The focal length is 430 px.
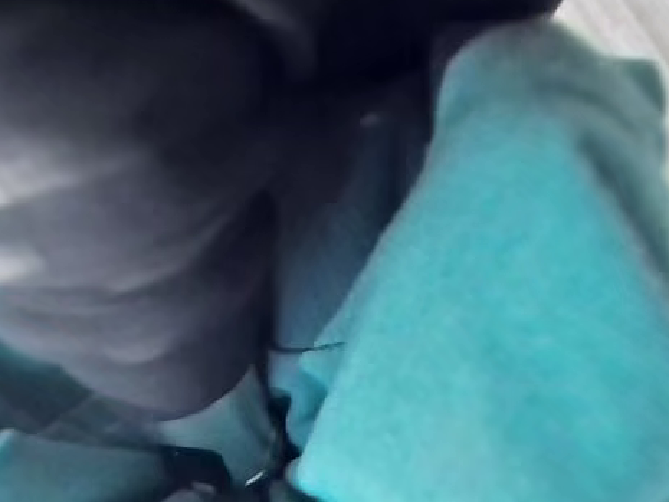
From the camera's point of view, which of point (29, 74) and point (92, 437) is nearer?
point (29, 74)

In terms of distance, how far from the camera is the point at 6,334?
0.206 feet

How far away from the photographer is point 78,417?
2.81 inches

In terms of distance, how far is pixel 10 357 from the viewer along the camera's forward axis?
0.069 meters

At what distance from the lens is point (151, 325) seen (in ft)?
0.214

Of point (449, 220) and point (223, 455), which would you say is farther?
point (223, 455)

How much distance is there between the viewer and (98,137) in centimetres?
4.8

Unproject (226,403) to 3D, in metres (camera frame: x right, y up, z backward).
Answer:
(-0.020, -0.027, -0.077)

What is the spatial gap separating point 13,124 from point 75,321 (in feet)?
0.099

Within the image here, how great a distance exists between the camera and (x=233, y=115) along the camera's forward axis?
0.190 feet

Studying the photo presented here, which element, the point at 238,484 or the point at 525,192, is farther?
the point at 238,484

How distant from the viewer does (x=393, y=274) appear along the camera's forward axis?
0.061 metres

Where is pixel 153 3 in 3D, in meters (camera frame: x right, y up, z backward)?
(-0.018, 0.024, -0.045)

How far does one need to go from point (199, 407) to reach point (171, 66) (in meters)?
0.054

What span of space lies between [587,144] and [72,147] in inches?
2.26

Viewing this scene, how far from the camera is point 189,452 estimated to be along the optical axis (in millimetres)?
77

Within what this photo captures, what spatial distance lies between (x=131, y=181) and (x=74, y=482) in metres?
0.050

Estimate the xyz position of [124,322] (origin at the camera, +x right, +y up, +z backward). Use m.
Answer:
(-0.031, -0.011, -0.064)

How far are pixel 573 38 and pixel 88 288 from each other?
2.83 inches

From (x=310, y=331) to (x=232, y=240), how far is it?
0.065ft

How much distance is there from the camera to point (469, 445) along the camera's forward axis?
55 millimetres
